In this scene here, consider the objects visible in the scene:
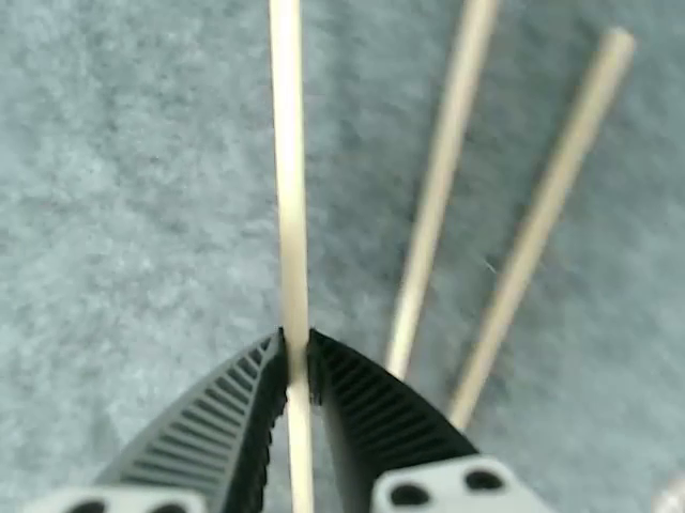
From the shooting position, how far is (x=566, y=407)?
0.159 meters

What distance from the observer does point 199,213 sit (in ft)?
0.414

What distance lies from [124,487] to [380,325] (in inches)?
3.56

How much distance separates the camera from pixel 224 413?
0.091 m

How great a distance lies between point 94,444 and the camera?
16.1 centimetres

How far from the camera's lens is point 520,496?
7.0 cm

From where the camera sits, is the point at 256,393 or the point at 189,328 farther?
the point at 189,328

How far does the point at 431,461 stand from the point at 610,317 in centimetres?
9.2

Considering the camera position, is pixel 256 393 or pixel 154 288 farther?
pixel 154 288

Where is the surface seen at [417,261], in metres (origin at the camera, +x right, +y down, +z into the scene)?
(0.025, 0.003, 0.140)

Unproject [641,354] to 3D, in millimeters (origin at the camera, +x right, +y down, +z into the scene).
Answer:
(94, 31, 148)

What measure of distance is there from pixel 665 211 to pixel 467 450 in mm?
93

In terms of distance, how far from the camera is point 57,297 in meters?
0.138

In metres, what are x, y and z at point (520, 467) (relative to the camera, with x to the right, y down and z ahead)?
(0.066, 0.076, 0.171)

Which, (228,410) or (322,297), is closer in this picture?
(228,410)

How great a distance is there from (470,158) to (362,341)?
64 mm

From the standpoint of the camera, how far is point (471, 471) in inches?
2.93

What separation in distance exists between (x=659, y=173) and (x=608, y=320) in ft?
0.147

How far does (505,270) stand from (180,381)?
10.3cm

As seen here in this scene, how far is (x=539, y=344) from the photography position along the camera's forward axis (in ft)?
0.490

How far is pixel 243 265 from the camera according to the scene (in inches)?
5.25
